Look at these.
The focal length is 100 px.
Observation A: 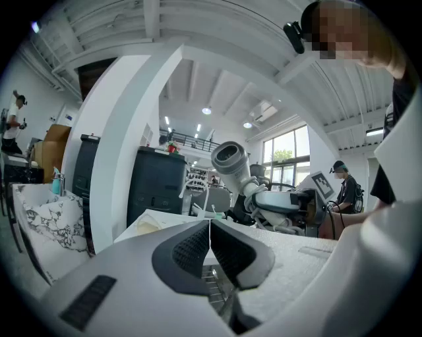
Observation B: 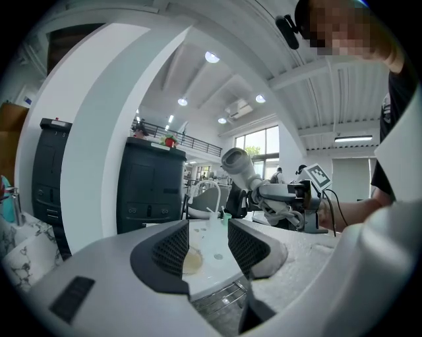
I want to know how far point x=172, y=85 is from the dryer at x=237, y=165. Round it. roughly 6.2 metres
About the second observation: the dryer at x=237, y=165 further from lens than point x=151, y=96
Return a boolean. false
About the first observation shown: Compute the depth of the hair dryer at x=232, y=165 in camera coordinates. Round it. roughly 0.2 metres
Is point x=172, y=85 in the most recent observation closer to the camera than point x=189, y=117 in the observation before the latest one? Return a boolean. true
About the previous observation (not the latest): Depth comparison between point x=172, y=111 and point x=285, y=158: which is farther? point x=172, y=111
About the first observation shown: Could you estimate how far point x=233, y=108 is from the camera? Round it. roughly 5.3 metres
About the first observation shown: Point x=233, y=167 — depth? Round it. roughly 0.2 metres
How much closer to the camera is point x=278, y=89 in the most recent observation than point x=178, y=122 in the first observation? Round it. 4.8 metres
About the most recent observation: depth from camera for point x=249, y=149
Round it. roughly 6.2 metres
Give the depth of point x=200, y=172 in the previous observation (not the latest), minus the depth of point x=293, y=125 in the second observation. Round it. 5.0 metres
